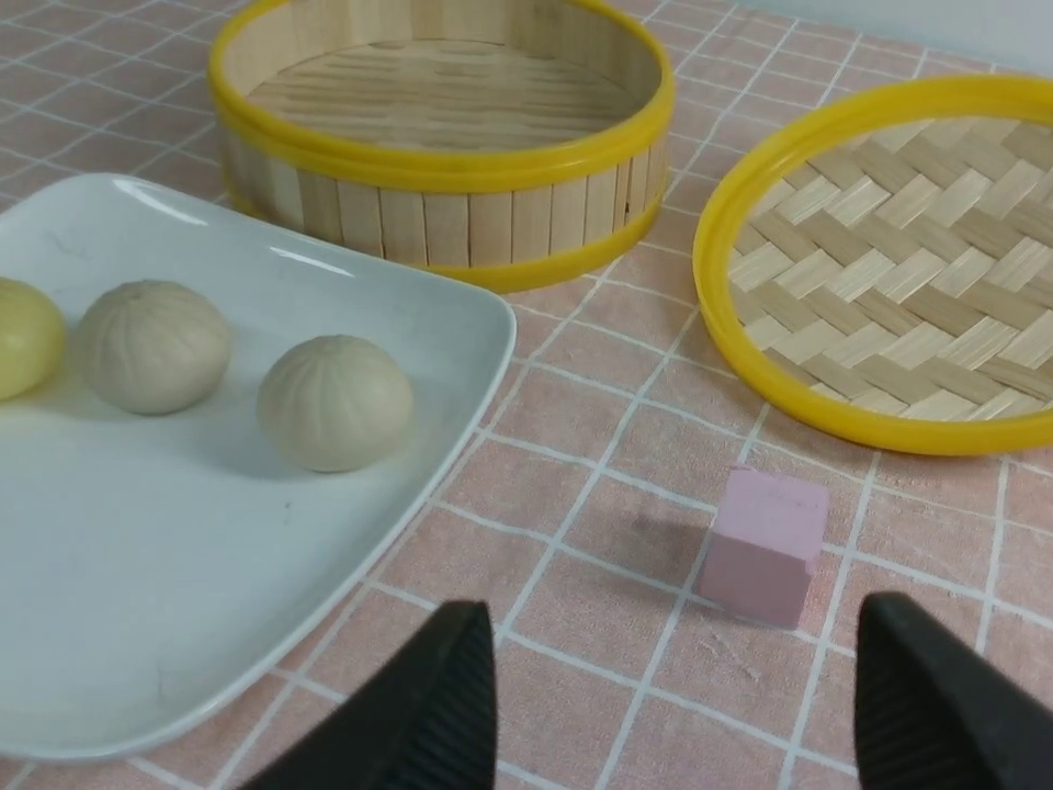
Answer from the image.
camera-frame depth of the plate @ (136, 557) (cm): 32.5
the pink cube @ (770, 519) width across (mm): 33
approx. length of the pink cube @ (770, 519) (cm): 4.7
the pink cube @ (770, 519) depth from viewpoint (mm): 317
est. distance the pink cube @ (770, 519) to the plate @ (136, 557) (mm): 206
